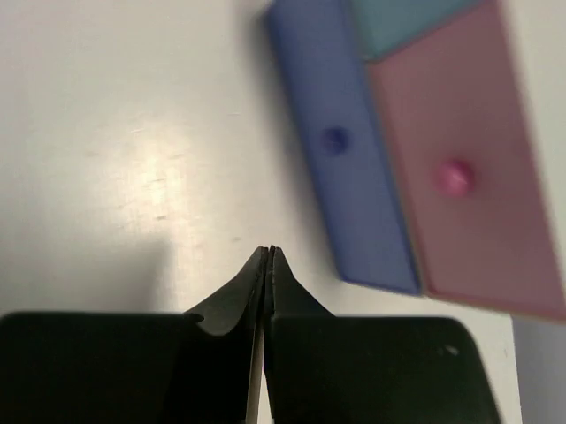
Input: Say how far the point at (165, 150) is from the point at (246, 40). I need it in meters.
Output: 0.109 meters.
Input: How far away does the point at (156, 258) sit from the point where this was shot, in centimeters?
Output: 21.9 centimeters.
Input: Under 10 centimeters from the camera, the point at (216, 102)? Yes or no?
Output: No.
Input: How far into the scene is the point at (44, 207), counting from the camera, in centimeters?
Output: 18.9 centimeters.
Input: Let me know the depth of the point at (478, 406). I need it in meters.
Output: 0.029 meters.
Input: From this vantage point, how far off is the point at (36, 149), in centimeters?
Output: 18.9 centimeters.
